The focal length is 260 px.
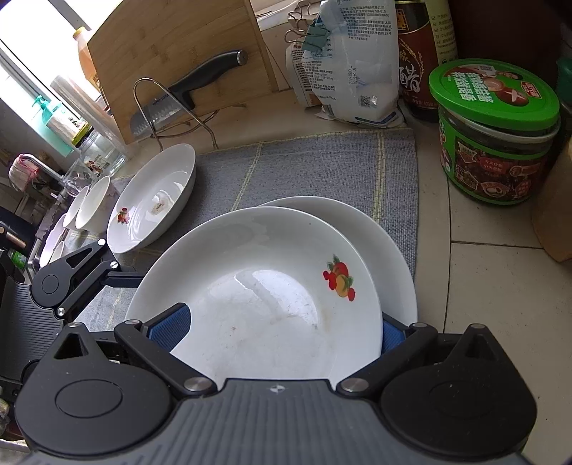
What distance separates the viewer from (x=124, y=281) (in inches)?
7.38

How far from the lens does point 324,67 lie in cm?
21.9

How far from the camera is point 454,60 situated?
0.139m

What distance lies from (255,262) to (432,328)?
0.119 meters

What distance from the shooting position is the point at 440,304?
0.477 feet

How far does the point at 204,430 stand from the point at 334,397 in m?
0.029

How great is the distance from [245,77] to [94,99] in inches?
18.69

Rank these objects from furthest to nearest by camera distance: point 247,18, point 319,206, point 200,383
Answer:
point 247,18 > point 319,206 > point 200,383

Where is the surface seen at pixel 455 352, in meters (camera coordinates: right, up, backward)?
(0.053, -0.032, -0.061)

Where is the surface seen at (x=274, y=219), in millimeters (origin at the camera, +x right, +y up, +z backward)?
(-2, 15, -162)

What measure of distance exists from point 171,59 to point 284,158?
0.736 feet

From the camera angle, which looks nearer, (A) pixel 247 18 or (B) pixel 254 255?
(B) pixel 254 255

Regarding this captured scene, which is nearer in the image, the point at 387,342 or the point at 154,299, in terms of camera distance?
the point at 387,342

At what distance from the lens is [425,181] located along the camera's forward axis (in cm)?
19.1

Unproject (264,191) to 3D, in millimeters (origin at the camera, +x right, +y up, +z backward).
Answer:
(-14, 55, -268)

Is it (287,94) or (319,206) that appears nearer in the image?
(319,206)

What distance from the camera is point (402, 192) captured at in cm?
19.5

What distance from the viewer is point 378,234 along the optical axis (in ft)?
0.462

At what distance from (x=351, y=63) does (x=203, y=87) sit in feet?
0.642

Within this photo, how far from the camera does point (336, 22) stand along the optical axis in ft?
0.548

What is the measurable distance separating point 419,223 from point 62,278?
287mm

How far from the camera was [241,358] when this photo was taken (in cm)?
15.1

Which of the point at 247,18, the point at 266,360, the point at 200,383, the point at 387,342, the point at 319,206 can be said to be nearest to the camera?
the point at 200,383
